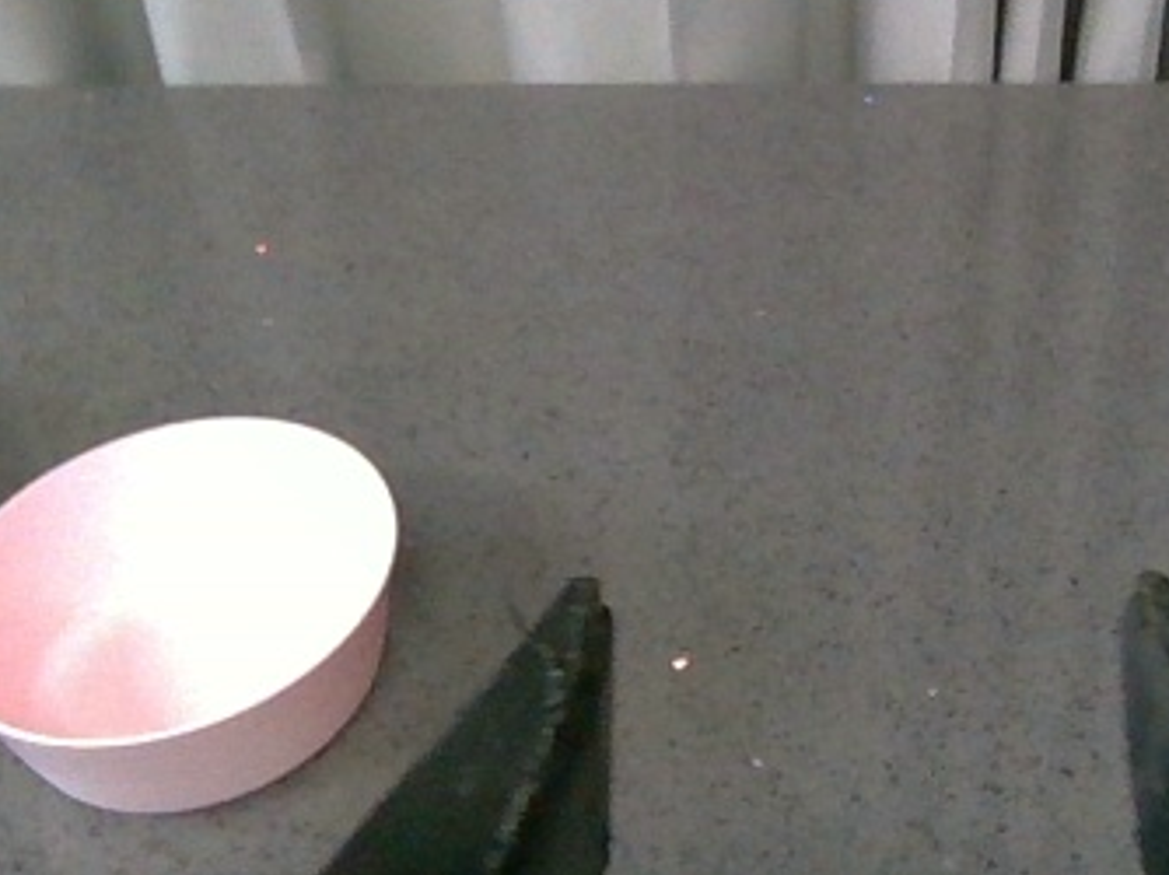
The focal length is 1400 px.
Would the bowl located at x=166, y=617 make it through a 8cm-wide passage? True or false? false
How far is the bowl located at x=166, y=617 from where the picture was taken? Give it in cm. The bowl located at x=166, y=617 sits 41.5cm from the camera.
